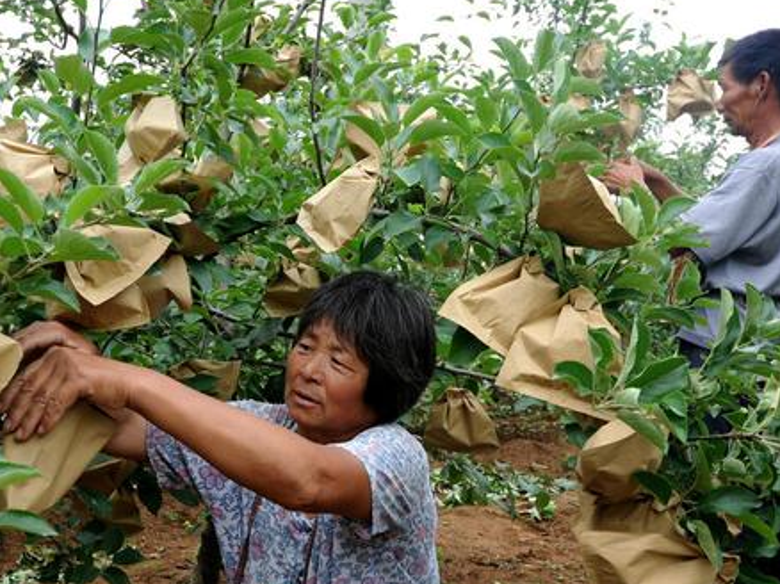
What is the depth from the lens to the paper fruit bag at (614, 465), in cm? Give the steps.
Opposite edges: (638, 431), (594, 495)
Physical size across the line of sight ~ 13.0 cm
Apparent size = sqrt((638 - 594)**2 + (495 - 431)**2) = 78 px
Focal length ~ 960 px
Depth = focal length * physical size / apparent size = 960 * 13.0 / 78 = 160.0 cm
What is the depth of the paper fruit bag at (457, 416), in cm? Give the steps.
Opposite edges: (424, 437), (498, 437)
Physical size across the line of sight ~ 15.4 cm
Apparent size = 498 - 424 = 74 px
Depth = focal length * physical size / apparent size = 960 * 15.4 / 74 = 199.8 cm
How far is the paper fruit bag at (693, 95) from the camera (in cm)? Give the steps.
Opposite edges: (690, 69), (690, 115)
Physical size across the line of sight ~ 16.8 cm
Apparent size = 115 - 69 = 46 px
Depth = focal length * physical size / apparent size = 960 * 16.8 / 46 = 350.6 cm
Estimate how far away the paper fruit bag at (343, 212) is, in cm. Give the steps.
Opposite edges: (302, 230), (378, 165)
Physical size across the line of sight ~ 16.5 cm
Apparent size = sqrt((378 - 302)**2 + (230 - 165)**2) = 100 px
Depth = focal length * physical size / apparent size = 960 * 16.5 / 100 = 158.4 cm
